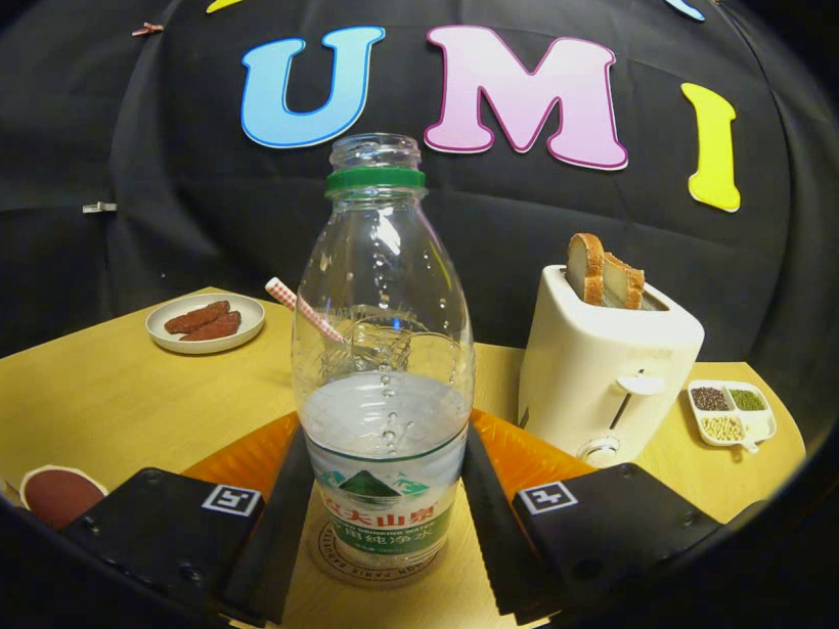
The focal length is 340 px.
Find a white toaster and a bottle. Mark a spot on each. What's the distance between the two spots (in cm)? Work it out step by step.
White toaster: at (610, 353), depth ~ 16.6 cm
Bottle: at (383, 358), depth ~ 9.0 cm
Difference in the image plane ~ 13.7 cm
Depth difference = 16.6 - 9.0 = 7.6 cm
Straight-line distance = sqrt(difference in the image plane**2 + depth difference**2) = sqrt(13.7**2 + 7.6**2) = 15.7 cm
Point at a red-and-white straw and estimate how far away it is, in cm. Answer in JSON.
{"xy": [278, 289], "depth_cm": 26.3}
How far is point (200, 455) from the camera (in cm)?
21.6
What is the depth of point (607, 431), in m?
0.174
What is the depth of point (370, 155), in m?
0.098
